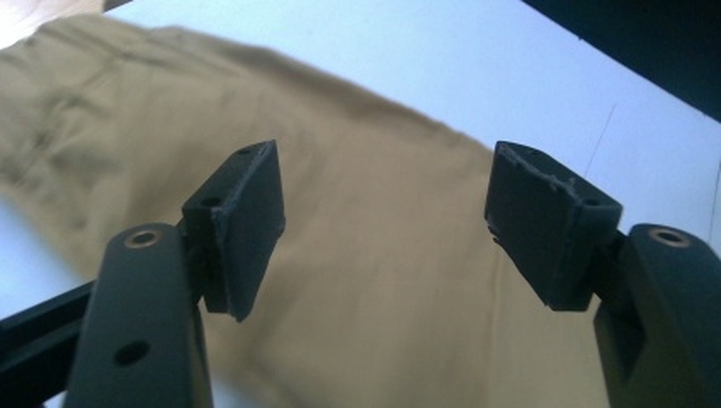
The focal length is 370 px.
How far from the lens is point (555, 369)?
0.180 metres

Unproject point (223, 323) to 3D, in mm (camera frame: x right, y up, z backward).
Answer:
(-59, -52, -159)

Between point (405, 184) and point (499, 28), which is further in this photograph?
point (499, 28)

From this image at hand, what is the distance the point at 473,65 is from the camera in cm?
28.4

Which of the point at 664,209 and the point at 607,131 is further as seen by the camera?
the point at 607,131

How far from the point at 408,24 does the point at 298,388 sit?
26.6 centimetres

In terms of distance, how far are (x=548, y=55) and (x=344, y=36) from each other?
0.181 meters

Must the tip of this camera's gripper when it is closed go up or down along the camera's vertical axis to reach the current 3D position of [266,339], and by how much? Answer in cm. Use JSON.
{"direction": "down", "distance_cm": 6.4}

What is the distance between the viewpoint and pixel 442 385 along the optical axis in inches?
6.35

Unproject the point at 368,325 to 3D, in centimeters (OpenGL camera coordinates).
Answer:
(0.3, -5.6, -17.1)

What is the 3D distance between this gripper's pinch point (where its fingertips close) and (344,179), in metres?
0.100

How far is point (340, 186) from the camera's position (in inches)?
8.01

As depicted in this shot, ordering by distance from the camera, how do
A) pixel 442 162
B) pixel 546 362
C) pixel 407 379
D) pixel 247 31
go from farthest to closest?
pixel 247 31, pixel 442 162, pixel 546 362, pixel 407 379

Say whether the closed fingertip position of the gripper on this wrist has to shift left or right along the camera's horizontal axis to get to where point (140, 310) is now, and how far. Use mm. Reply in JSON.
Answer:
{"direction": "left", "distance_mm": 39}

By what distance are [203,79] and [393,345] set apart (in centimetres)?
18.4

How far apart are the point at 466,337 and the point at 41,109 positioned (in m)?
0.241

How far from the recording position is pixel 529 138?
260mm

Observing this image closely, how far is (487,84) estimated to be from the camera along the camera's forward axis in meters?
0.278

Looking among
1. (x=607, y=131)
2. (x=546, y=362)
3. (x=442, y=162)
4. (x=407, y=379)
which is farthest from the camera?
(x=607, y=131)

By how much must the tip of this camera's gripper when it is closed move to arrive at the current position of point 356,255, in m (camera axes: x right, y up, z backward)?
(-0.007, -0.031, -0.079)

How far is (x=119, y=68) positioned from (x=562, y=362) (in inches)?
11.25

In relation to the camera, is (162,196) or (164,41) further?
(164,41)

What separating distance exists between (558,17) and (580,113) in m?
0.122

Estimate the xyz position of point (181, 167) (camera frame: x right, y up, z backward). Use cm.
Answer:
(-9.2, 1.9, -18.9)

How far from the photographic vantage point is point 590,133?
278 mm

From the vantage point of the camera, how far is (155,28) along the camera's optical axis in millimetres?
230

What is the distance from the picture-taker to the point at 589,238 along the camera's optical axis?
0.079m
